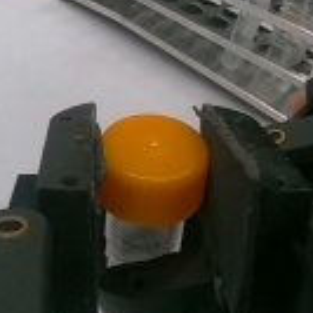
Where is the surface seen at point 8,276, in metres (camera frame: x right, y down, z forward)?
(-0.018, 0.014, 0.060)

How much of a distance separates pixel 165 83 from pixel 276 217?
307mm

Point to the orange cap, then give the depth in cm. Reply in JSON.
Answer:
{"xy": [151, 168], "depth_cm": 9.6}

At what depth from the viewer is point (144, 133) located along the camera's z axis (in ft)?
0.346

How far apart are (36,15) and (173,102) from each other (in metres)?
0.151

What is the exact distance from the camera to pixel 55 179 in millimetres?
78

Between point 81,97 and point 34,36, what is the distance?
0.086 meters

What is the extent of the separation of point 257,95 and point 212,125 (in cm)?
26.6

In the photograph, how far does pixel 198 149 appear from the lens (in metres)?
0.102

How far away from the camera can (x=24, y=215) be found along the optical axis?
0.073m

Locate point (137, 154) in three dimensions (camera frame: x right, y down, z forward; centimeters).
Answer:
(-0.4, -0.1, 9.9)

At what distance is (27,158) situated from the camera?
290mm

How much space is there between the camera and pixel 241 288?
0.265ft

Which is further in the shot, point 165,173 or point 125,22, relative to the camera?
point 125,22

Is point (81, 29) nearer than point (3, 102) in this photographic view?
No

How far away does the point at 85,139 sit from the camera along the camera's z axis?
0.091 metres

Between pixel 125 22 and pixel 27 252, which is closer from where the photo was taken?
pixel 27 252

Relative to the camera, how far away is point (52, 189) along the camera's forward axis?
0.076m
